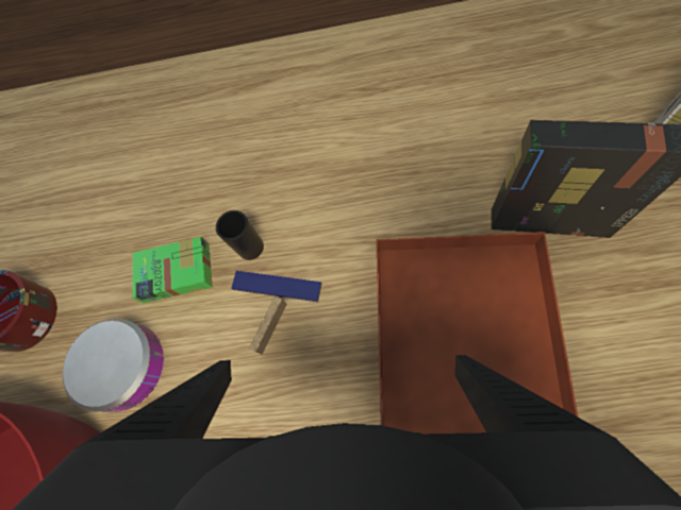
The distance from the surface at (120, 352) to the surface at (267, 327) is 13.6 cm.
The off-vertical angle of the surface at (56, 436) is 2°.
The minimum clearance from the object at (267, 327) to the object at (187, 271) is 7.3 cm.
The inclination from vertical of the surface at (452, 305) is 90°.
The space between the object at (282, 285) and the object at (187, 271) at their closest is 2.2 cm.
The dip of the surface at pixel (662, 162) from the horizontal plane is 90°.
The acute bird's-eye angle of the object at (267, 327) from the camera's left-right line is 66°.
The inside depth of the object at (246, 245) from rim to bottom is 5.2 cm.
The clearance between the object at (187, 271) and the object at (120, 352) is 2.2 cm.
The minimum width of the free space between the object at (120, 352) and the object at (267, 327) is 9.0 cm.
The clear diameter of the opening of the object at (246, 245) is 2.7 cm.
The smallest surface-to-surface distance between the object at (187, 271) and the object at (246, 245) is 2.9 cm.
